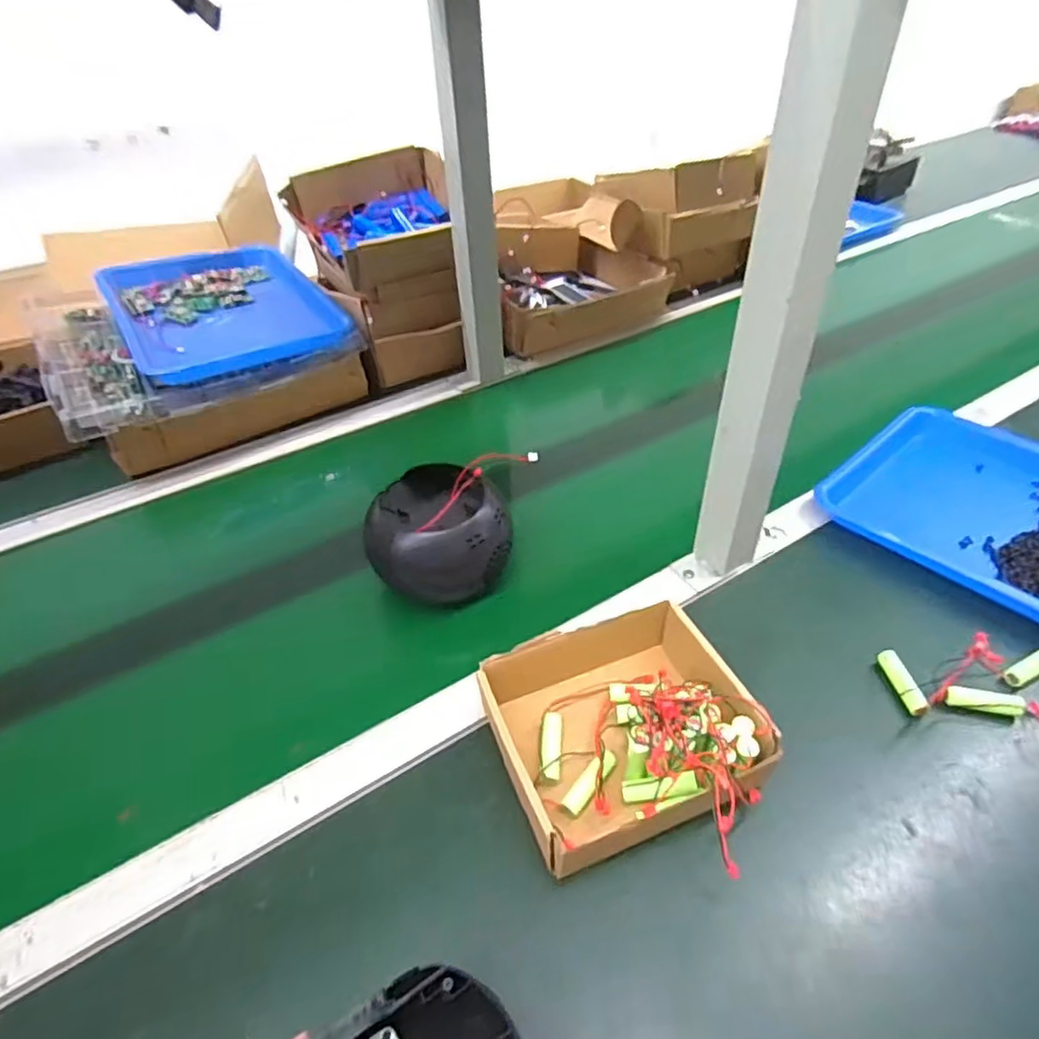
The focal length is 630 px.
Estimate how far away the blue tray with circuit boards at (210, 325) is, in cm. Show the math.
Edges: (125, 346), (344, 311)
Real size: about 29.8 cm
Size in the image = sqrt((344 - 125)^2 + (346 - 311)^2) = 222 px
Depth = focal length * real size / size in the image = 630 * 29.8 / 222 = 84.6 cm
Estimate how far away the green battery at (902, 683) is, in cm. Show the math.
Edges: (881, 651), (923, 714)
Real size: about 5.8 cm
Size in the image = sqrt((923 - 881)^2 + (714 - 651)^2) = 76 px
Depth = focal length * real size / size in the image = 630 * 5.8 / 76 = 48.1 cm
